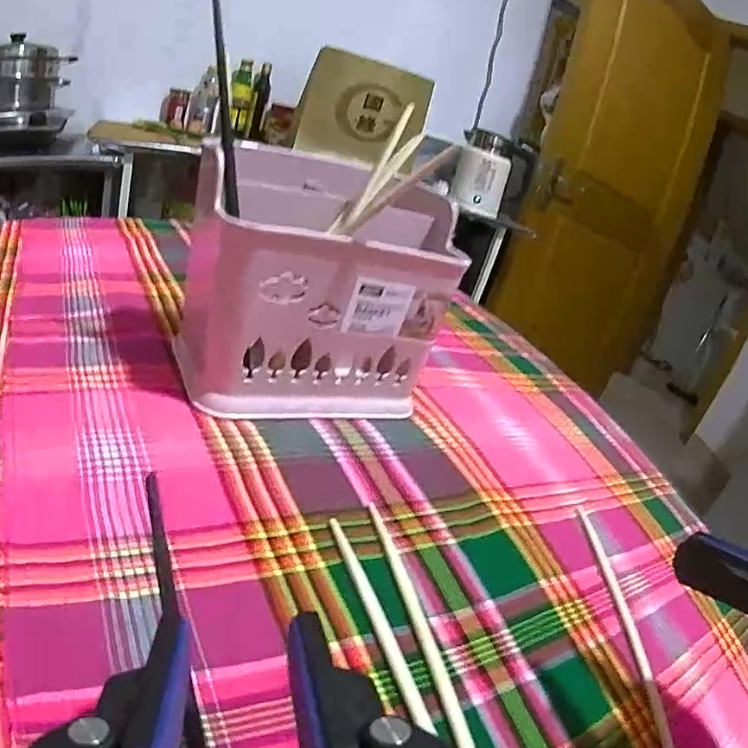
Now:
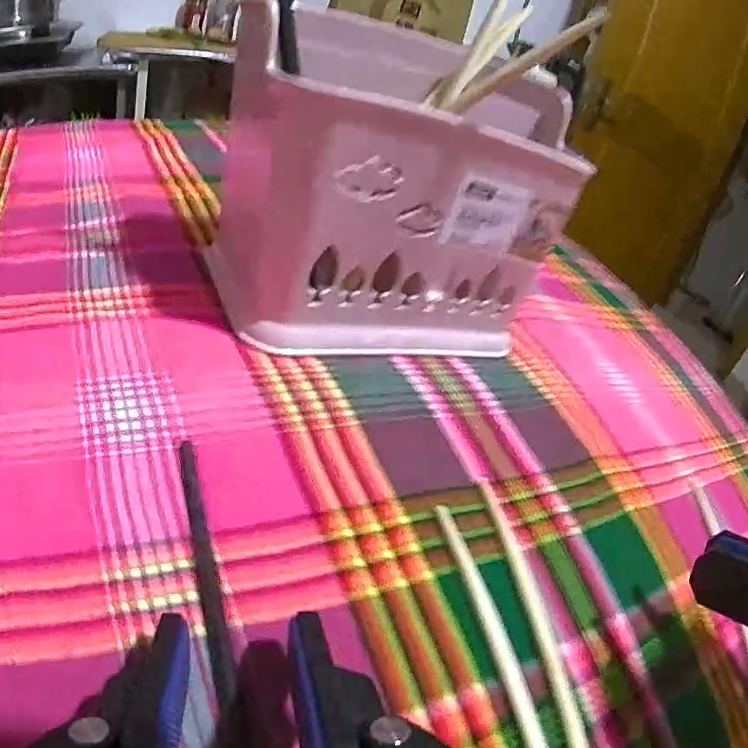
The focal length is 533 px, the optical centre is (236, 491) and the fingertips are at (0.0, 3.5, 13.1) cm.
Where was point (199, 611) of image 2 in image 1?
[155, 579]
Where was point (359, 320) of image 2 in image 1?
[284, 392]
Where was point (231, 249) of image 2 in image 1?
[190, 338]
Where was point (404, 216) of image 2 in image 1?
[312, 313]
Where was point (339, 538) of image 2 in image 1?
[256, 538]
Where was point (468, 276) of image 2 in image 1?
[368, 355]
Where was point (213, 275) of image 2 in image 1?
[177, 358]
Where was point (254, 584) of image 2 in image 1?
[194, 564]
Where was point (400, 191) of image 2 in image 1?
[308, 295]
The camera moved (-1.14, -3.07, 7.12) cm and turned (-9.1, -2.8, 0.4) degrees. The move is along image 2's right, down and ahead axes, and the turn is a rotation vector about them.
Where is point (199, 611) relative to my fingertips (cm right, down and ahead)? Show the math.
Same point in image 1: (155, 579)
Lens distortion: small
Without the rotation = (155, 579) rotated by (9.1, 2.8, -0.4) degrees = (183, 494)
Disparity in y = 494 - 611 = -117 px
Pixels from centre = 494 - 491 = 3 px
Depth = (focal length * move down - pixels from centre * move ahead) / disparity = (533 * (-3.07) - 3 * 7.12) / (-117) = (-1636.31 - 21.36) / (-117) = -1657.67 / (-117) = 14.2 cm
Right of the camera = (x - centre x) * depth / focal length = (199 - 236) * 14.2 / 533 = -1.0 cm
Down from the camera = (y - centre y) * depth / focal length = (611 - 491) * 14.2 / 533 = 3.2 cm
From the fingertips = (right, down, depth) - fingertips = (-1.0, 3.2, 14.2) - (0.0, 3.5, 13.1) = (-1.0, -0.3, 1.1) cm
Would closing now pinch that exact spot? maybe
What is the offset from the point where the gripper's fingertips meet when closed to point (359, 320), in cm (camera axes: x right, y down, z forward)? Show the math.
Same point in image 1: (284, 392)
Lens distortion: too large to triangulate
Estimated depth ≈ 21.1 cm
Right of the camera ≈ 5.2 cm
Down from the camera ≈ -7.2 cm
From the fingertips = (right, down, depth) - fingertips = (5.2, -7.2, 21.1) - (0.0, 3.5, 13.1) = (5.2, -10.7, 8.0) cm
Would closing now pinch that exact spot? no
